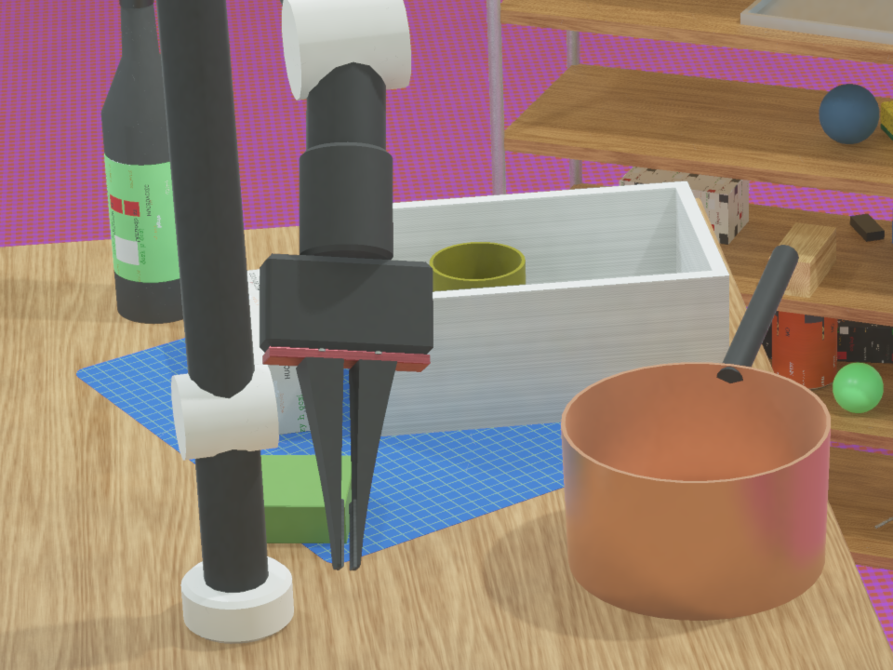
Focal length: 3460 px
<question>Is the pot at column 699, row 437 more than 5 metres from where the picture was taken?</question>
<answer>nope</answer>
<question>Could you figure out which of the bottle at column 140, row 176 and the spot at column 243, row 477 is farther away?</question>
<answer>bottle at column 140, row 176</answer>
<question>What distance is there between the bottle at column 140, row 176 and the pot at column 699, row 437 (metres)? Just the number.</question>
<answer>0.58</answer>
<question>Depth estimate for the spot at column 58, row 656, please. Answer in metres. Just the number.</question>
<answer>2.52</answer>
